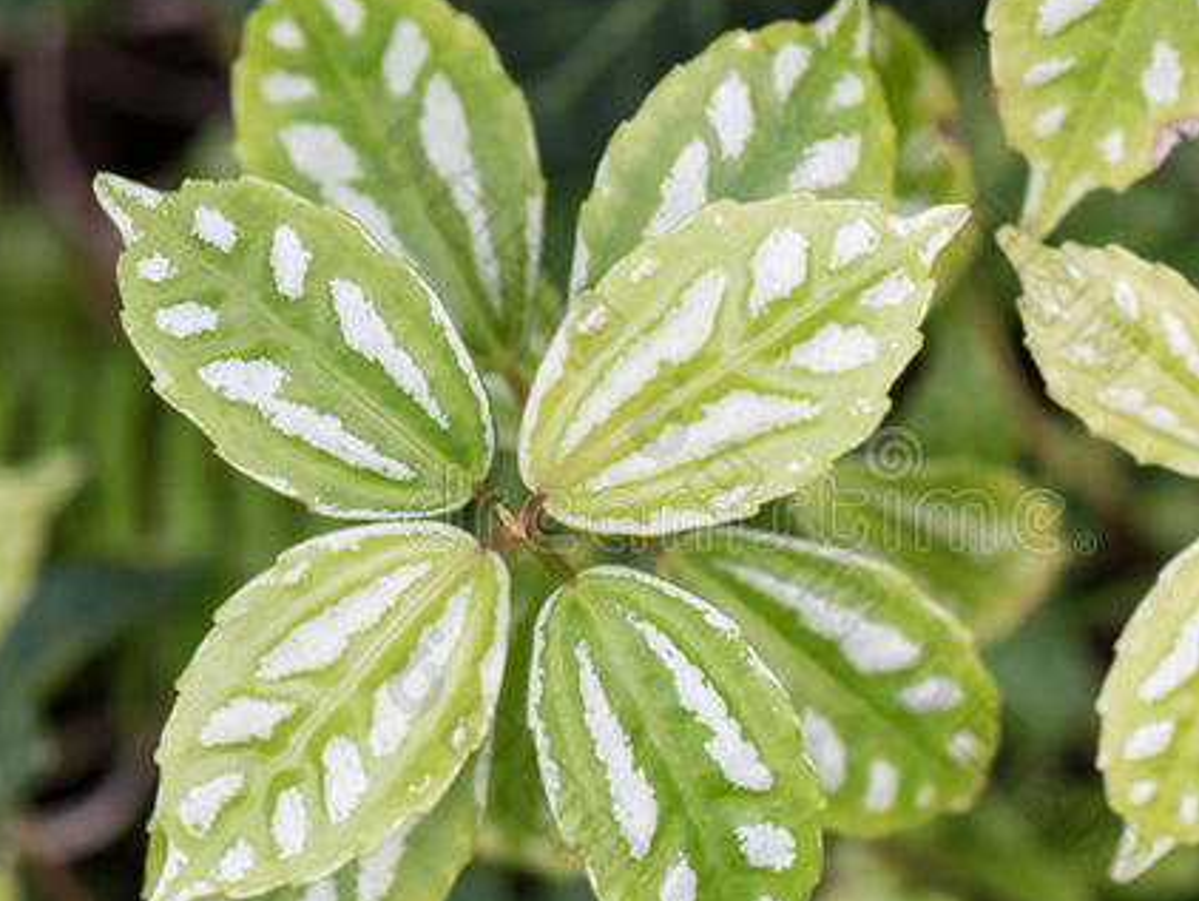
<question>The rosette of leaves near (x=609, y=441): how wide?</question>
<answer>4.4 inches</answer>
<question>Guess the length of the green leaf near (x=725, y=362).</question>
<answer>2.6 inches</answer>
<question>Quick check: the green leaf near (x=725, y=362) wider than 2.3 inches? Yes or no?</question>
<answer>no</answer>
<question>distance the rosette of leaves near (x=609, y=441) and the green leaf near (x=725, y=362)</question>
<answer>0.7 inches</answer>
